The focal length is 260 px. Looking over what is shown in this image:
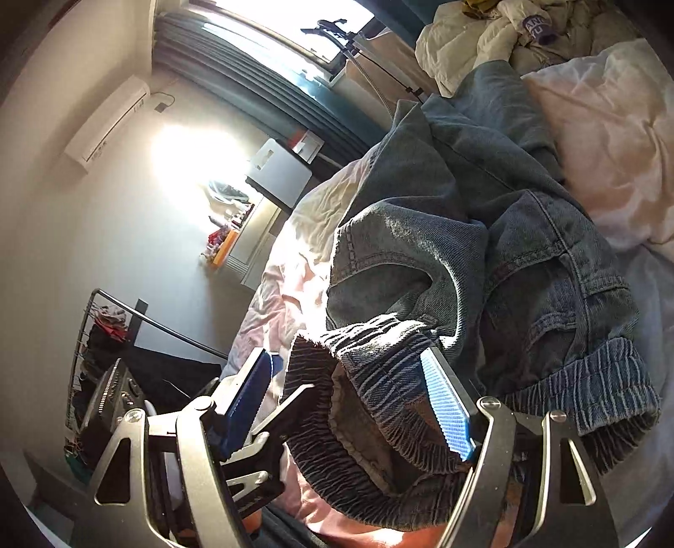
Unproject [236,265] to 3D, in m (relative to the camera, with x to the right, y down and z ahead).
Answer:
(-0.586, -0.098, 1.352)

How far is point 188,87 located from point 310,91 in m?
1.150

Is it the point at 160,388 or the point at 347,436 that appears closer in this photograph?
the point at 347,436

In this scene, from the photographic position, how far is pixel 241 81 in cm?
133.3

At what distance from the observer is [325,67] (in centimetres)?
127.7

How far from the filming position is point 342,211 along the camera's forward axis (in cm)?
51.8

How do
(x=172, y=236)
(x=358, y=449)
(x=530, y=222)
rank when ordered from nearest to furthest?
(x=530, y=222)
(x=358, y=449)
(x=172, y=236)

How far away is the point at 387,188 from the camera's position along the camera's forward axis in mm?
227

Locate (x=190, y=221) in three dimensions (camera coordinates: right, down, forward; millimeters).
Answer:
(-1037, -426, 1512)

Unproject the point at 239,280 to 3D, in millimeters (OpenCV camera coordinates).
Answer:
(-575, -19, 1373)

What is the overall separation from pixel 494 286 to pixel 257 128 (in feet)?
7.127

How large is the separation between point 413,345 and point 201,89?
2.432 m

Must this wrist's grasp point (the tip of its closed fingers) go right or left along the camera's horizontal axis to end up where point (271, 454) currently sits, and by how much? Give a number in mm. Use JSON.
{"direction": "left", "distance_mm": 42}

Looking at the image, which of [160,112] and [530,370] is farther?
[160,112]

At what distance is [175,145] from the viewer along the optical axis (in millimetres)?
1410

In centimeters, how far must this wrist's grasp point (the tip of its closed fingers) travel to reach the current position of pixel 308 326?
30.1

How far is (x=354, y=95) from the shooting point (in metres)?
1.321

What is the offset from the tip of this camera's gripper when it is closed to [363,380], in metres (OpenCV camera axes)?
(0.010, 0.013, -0.006)

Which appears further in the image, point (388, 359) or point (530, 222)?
point (530, 222)

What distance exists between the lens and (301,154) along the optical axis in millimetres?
1556

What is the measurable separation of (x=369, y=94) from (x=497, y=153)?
1381 millimetres

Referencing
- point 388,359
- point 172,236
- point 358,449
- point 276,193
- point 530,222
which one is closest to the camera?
point 388,359

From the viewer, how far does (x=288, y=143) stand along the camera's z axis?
170.2 cm

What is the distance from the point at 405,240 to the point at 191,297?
1.706 meters

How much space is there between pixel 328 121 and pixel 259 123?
646 mm

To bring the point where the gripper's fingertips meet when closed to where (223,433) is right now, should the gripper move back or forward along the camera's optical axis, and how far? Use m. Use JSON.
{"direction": "back", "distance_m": 0.063}

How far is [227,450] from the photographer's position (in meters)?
0.063
